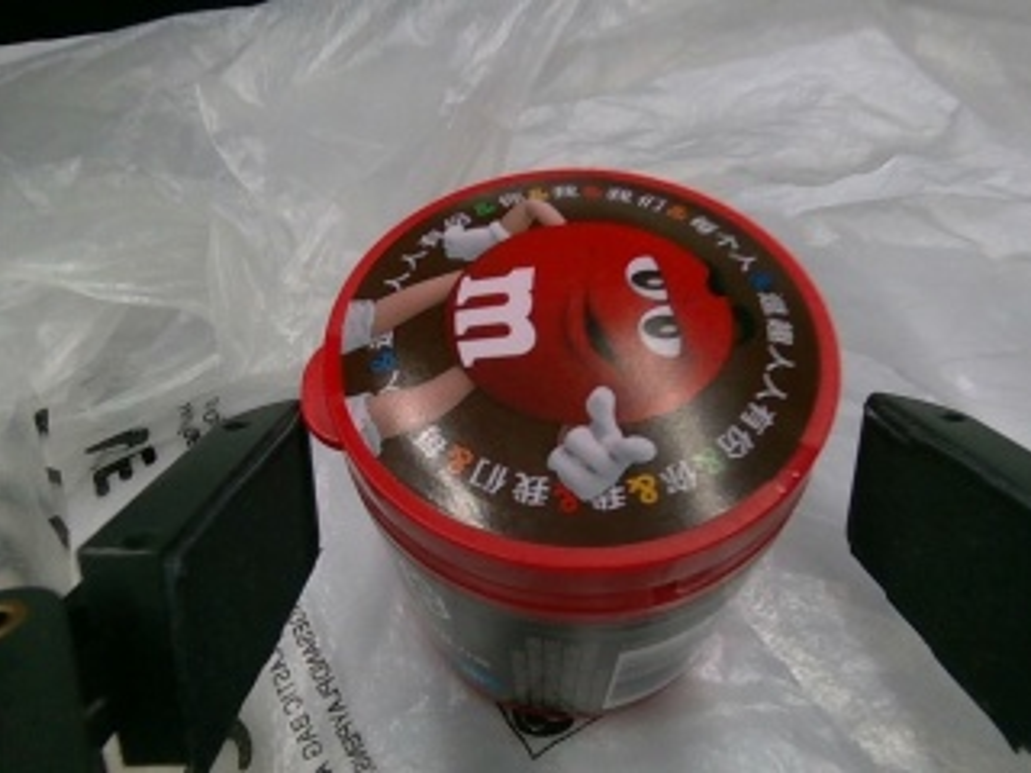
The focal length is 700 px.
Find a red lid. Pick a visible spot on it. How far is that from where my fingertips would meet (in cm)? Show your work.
Where the fingertips would meet: at (579, 427), depth ≈ 11.2 cm
Red lid: at (568, 378), depth ≈ 7.9 cm
Ahead = object depth − fingertip depth = 7.9 − 11.2 = -3.3 cm
Right of the fingertips ≈ -0.4 cm
Down from the fingertips ≈ -0.7 cm
Straight-line distance = √(ahead² + right² + down²) = √((-3.3)² + (-0.4)² + (-0.7)²) = 3.4 cm
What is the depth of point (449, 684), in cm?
13.1
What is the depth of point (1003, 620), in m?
0.070
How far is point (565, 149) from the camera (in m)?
0.139
